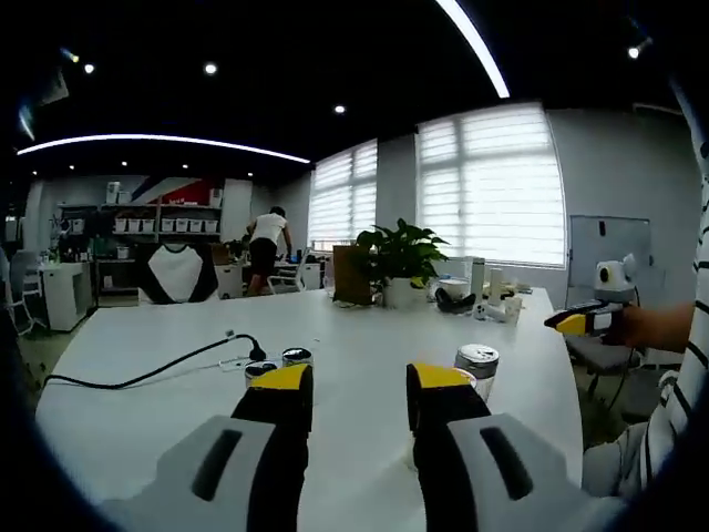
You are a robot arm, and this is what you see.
(1) The point at x=365, y=221 is how far from the camera?
Solution: about 3.37 meters
(2) The point at x=382, y=203 is how far from the camera?
Solution: about 3.05 meters
(3) The point at x=353, y=208 is how far from the camera?
Solution: about 3.54 meters
(4) The point at x=404, y=173 is how far from the camera?
Solution: about 2.78 meters
(5) The point at x=245, y=188 is how far from the camera?
Solution: about 4.63 meters
(6) The point at x=314, y=192 is how far from the camera?
Solution: about 4.26 meters
(7) If I'm looking through this camera, how far away is the point at x=174, y=234?
Solution: about 3.39 meters
